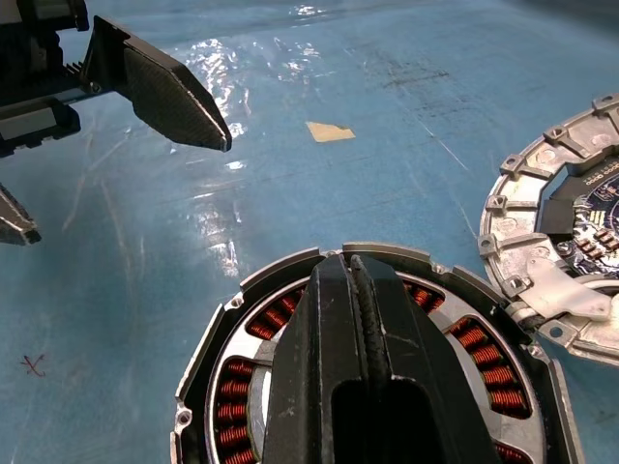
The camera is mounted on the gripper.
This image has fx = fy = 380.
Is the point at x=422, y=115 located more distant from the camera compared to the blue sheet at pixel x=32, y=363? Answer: yes
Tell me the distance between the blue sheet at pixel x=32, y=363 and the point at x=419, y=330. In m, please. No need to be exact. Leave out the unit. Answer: 0.14
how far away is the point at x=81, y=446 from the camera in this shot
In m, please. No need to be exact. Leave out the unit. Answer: 0.12
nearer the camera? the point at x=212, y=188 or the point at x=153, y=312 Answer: point at x=153, y=312
